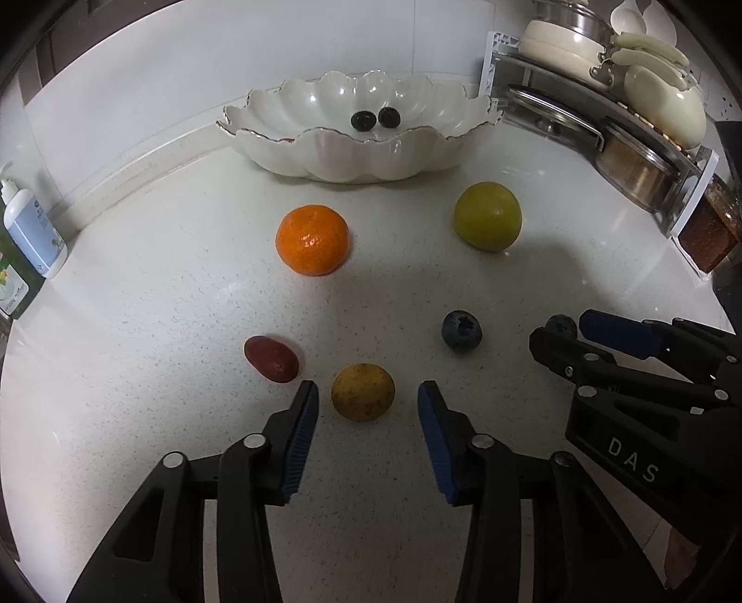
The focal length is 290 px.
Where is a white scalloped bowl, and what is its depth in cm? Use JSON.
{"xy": [449, 124], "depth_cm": 26.7}
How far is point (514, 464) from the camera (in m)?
0.062
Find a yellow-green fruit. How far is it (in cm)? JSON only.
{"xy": [488, 218], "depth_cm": 16.3}
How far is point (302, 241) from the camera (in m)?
0.153
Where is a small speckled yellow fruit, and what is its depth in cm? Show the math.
Pixel: (361, 394)
Endpoints: (333, 381), (392, 402)
Apparent span = sqrt((392 - 333)^2 + (402 - 381)^2) = 63 px
Real span: about 2.7 cm
Distance from the camera = focal length * real span / apparent span = 290 * 2.7 / 63 = 12.4 cm
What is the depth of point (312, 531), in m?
0.099
